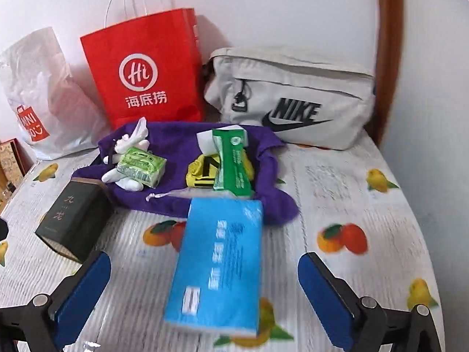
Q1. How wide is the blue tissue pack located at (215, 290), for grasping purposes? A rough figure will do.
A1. roughly 3 in

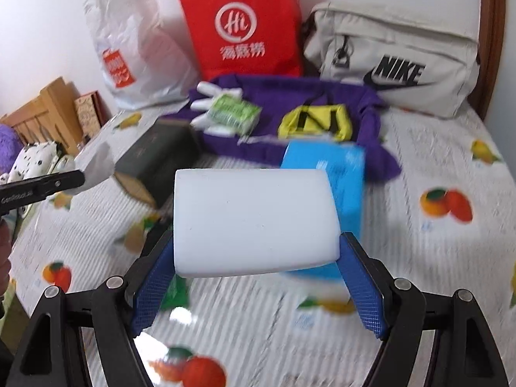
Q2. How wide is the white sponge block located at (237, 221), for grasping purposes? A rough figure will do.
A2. roughly 2 in

